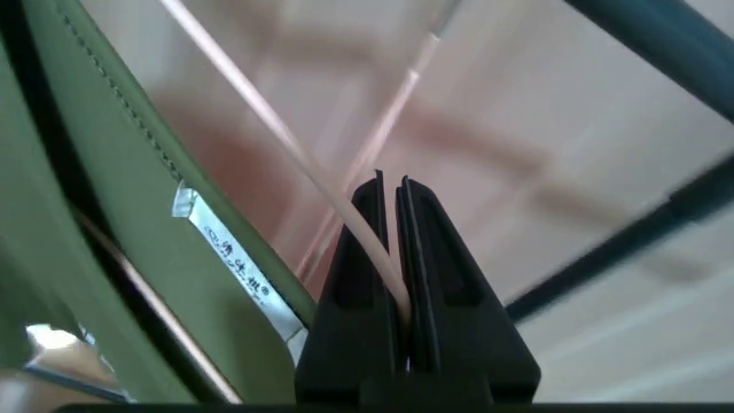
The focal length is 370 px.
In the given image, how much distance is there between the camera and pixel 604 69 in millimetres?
361

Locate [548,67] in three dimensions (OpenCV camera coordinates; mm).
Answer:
(180, -142, 364)

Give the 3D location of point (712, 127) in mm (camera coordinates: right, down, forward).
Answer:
(388, -92, 409)

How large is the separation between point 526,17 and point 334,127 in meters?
0.225

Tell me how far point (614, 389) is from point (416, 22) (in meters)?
0.895

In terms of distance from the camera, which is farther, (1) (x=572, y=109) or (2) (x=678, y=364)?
(2) (x=678, y=364)

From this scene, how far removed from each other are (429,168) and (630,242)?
262 mm

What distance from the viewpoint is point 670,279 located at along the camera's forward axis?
23.02 inches

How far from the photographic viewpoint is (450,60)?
36.7 cm

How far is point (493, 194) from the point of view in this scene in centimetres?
50.1

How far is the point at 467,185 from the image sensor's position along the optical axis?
492mm

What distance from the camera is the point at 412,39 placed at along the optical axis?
352mm

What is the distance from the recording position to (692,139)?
0.422m

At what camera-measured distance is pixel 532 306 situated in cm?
29.5

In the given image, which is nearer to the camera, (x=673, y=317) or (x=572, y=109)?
(x=572, y=109)

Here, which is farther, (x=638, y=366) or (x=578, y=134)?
(x=638, y=366)

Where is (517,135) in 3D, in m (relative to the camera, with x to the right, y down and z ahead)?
(0.176, -0.086, 0.429)

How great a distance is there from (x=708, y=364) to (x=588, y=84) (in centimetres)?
63.6

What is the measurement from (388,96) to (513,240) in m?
0.317

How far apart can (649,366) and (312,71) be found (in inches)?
32.62

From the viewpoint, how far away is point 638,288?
617mm
